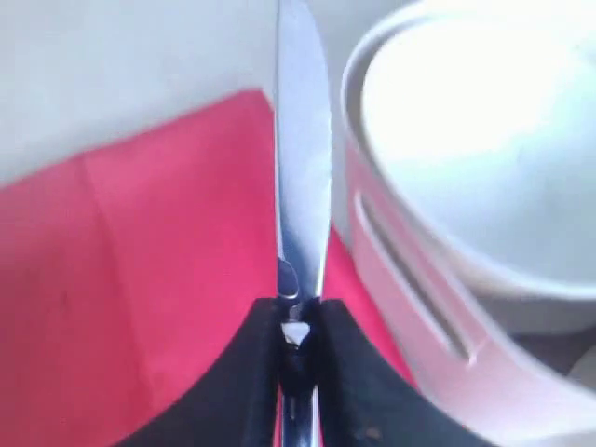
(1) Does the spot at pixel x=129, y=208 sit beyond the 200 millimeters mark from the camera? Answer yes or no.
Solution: yes
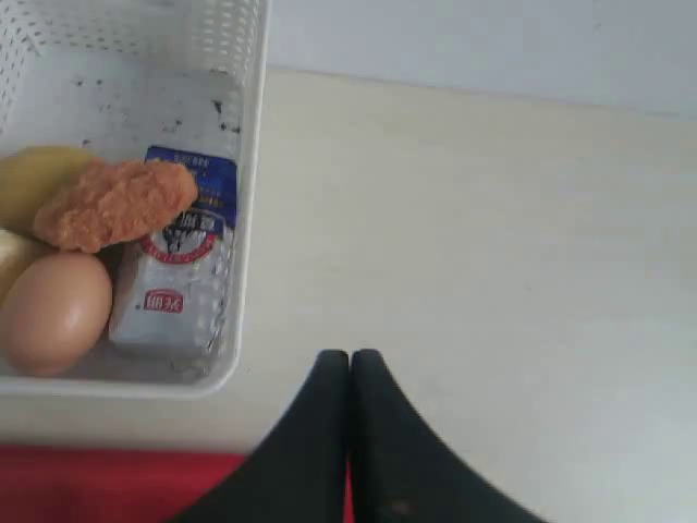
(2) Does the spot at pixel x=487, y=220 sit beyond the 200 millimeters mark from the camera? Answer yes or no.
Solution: yes
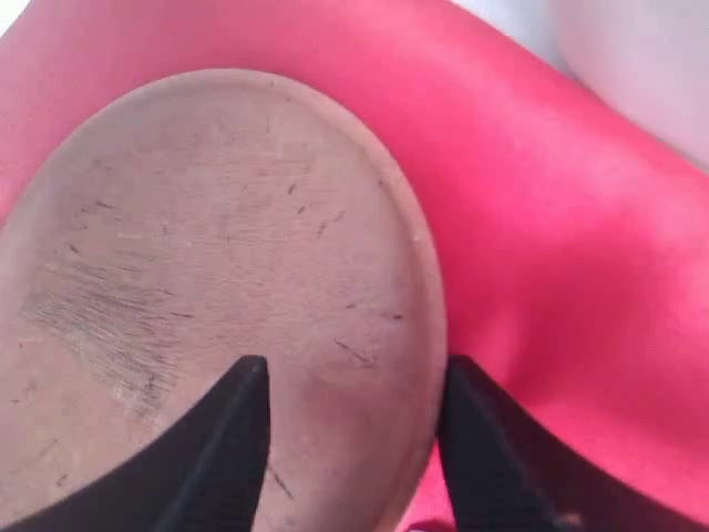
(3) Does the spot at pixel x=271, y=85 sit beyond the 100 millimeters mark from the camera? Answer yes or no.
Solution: yes
